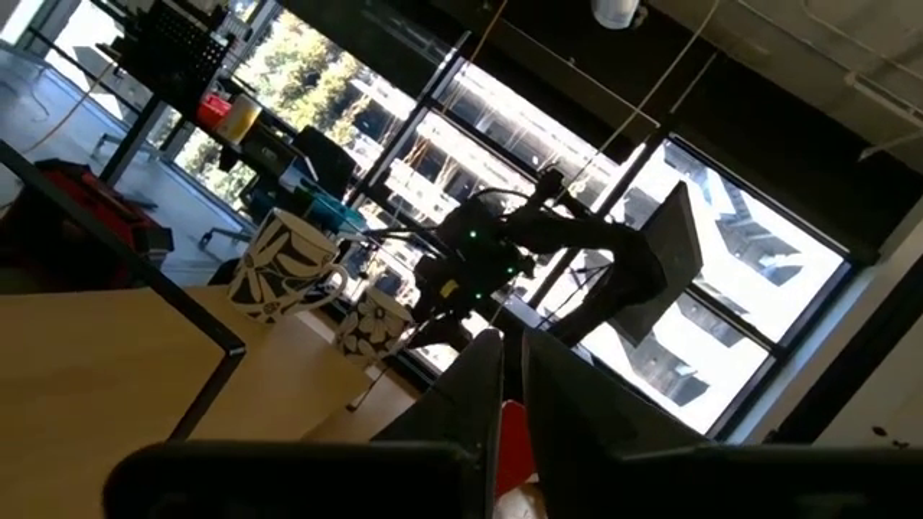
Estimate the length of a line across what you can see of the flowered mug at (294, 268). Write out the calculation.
Physical size ≈ 11.4 cm
Opposite edges: (261, 321), (319, 231)
Size in pixels = √((319 − 261)² + (321 − 231)²) = 107 px
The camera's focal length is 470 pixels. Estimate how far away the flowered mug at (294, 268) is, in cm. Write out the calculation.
Depth = focal length × physical size / size in pixels = 470 × 11.4 / 107 = 50.1 cm
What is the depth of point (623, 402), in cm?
6.9
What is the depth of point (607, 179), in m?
3.143
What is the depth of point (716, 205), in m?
3.059
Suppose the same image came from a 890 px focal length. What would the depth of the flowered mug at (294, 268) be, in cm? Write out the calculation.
Depth = focal length × physical size / size in pixels = 890 × 11.4 / 107 = 94.8 cm
